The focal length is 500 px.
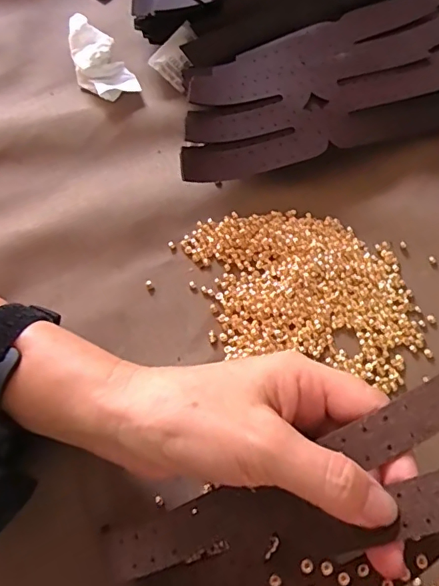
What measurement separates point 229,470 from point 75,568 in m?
0.126

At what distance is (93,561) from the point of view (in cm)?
28.5

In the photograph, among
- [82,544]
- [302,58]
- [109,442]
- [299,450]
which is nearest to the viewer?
[299,450]

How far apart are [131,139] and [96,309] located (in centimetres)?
12.0

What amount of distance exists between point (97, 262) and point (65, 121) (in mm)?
107

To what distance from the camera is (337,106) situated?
31.4cm

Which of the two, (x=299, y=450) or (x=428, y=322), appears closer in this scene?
(x=299, y=450)

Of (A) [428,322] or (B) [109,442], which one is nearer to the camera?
(B) [109,442]

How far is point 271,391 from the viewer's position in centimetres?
22.6

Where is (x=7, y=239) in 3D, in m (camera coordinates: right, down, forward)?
(-0.136, -0.037, 0.319)

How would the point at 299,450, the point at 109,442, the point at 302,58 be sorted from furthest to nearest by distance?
1. the point at 302,58
2. the point at 109,442
3. the point at 299,450

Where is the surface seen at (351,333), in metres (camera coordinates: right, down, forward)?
(0.081, 0.022, 0.313)

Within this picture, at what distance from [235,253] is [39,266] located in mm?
125

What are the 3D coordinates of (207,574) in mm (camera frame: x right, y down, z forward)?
(-5, 120, 248)

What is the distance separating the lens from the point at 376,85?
0.319 metres

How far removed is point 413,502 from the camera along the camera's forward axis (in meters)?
0.216

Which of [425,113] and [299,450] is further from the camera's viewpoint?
[425,113]

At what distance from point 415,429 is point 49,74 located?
33.1cm

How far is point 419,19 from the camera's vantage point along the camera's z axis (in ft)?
1.089

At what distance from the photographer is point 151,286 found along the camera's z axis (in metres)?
0.318

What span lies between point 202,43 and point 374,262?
0.629 feet

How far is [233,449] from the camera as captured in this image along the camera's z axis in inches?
8.16

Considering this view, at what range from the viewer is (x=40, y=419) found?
24.7 centimetres
